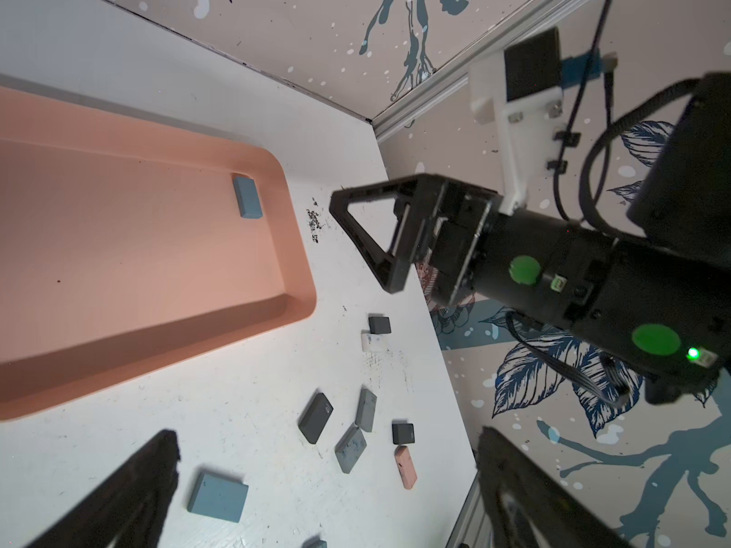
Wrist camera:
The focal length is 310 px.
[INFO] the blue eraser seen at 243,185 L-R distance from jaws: 3.7 inches left.
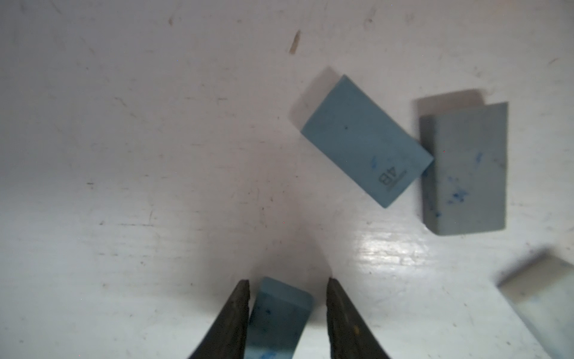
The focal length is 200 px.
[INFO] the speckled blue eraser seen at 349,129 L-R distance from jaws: 0.9 inches right.
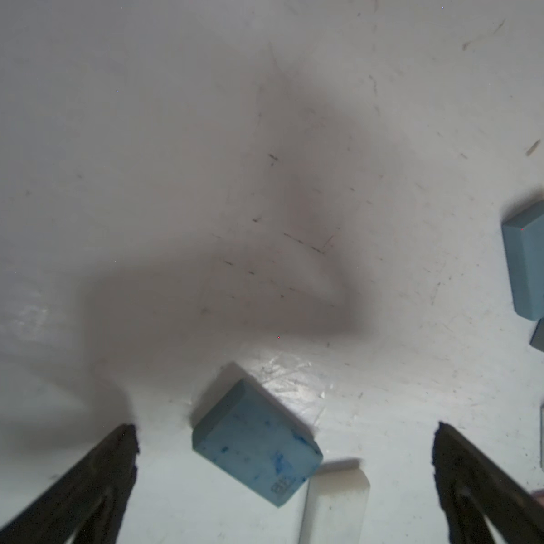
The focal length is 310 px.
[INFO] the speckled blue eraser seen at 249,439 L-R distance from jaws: 0.5 inches left.
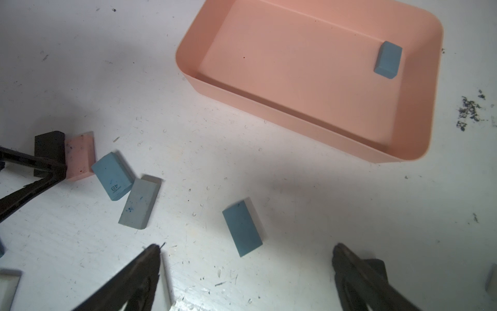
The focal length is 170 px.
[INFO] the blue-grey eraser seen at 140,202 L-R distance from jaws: 4.3 inches left.
